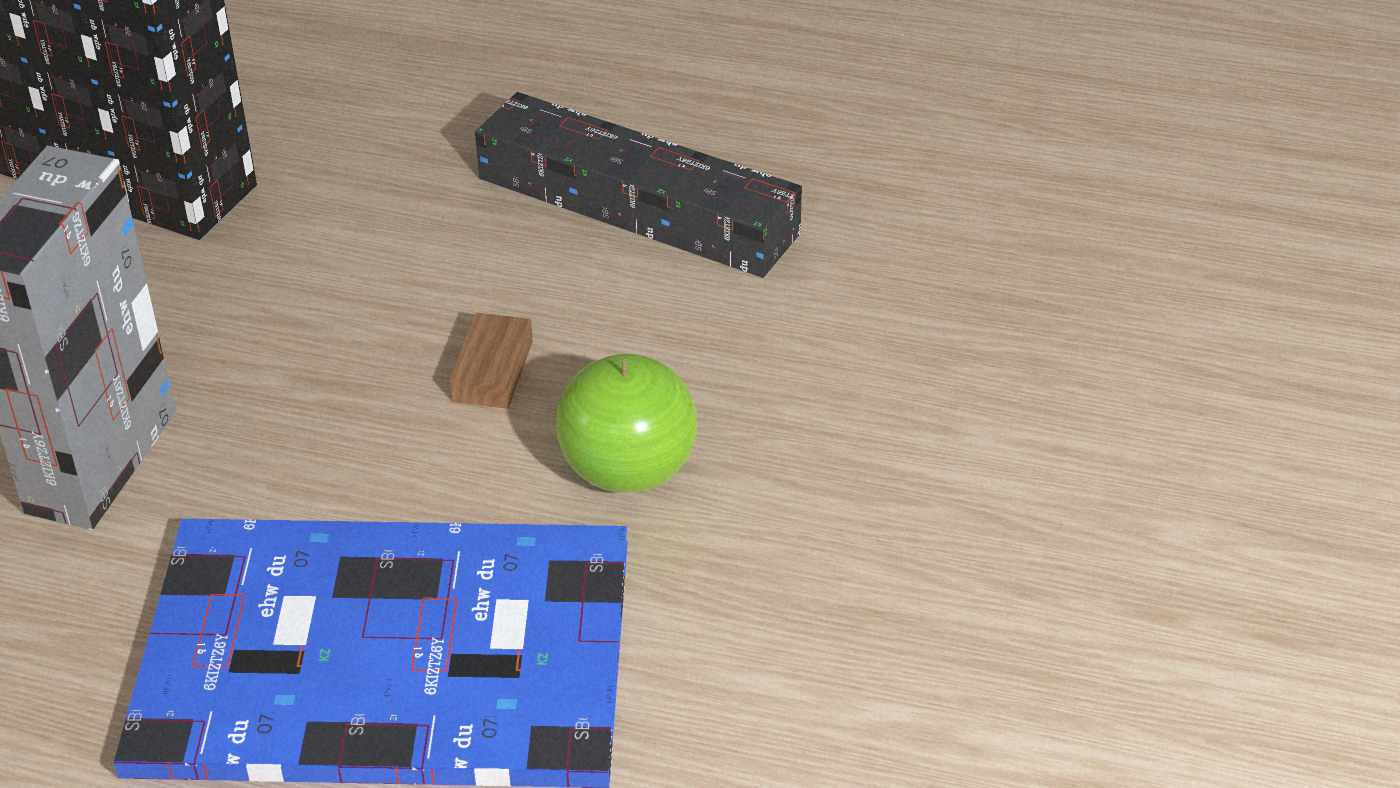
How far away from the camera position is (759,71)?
4.762 feet

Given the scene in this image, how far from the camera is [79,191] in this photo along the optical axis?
1.082 m

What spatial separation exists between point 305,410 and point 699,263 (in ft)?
0.813

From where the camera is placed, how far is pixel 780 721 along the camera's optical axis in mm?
1058

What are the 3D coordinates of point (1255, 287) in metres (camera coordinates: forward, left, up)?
(1.289, -0.320, 0.061)

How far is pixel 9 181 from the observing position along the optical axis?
137.2 cm

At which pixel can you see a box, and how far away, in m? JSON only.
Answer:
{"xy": [75, 339], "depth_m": 1.096}

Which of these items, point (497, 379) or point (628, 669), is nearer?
point (628, 669)

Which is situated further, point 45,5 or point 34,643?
point 45,5

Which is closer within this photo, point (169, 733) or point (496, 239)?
point (169, 733)

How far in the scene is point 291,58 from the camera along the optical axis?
4.812 ft

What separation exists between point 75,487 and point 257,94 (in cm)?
38.9

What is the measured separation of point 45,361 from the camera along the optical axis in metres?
1.073

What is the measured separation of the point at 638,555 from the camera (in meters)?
1.138

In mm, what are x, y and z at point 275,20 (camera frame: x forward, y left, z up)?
(1500, 285, 250)

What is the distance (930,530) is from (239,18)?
641 mm

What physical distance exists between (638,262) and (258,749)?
15.87 inches

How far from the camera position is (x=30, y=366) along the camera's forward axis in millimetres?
1079
